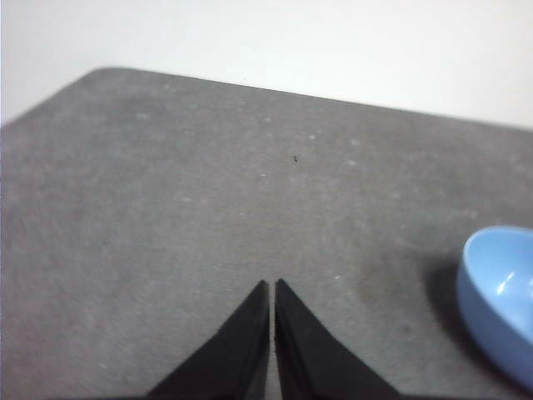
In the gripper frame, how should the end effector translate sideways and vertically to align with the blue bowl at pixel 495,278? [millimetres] right 176 mm, down 94 mm
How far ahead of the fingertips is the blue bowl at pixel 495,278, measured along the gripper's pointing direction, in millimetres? 158 mm
